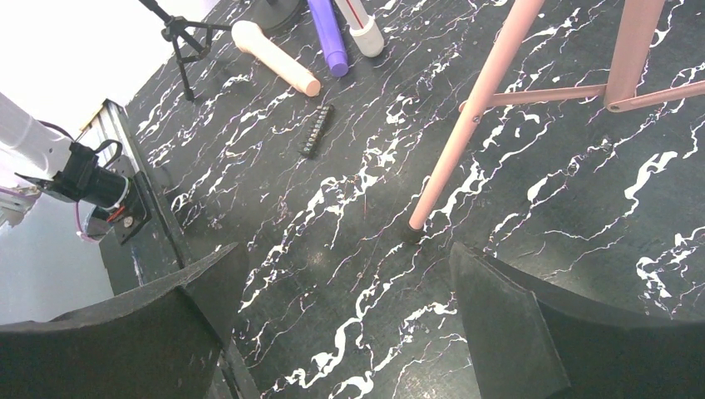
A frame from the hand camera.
To line up with the purple tube at 331,51, the gripper must shift left.
From the end effector fingertips to the stand leg at 488,75 it is 0.14 metres.
Ignoring sideways offset, the purple tube at 331,51 is ahead of the fingertips along the tool axis by 0.39 metres.
